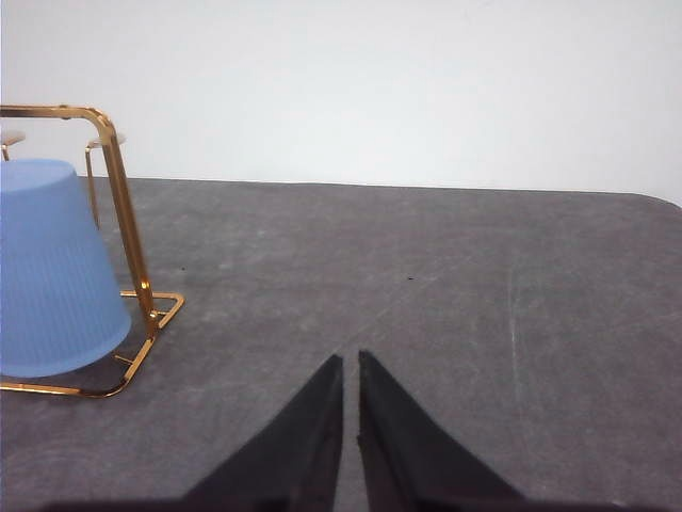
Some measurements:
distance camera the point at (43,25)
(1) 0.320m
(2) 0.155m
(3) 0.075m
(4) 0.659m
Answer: 4
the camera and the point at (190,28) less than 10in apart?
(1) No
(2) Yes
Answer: 1
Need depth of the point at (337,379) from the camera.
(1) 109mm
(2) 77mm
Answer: 1
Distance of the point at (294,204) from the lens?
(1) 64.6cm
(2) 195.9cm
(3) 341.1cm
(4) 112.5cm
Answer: 1
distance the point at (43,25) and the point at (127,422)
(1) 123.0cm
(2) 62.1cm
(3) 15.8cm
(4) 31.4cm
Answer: 2
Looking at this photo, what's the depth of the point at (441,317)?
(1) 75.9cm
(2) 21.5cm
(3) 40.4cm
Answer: 3
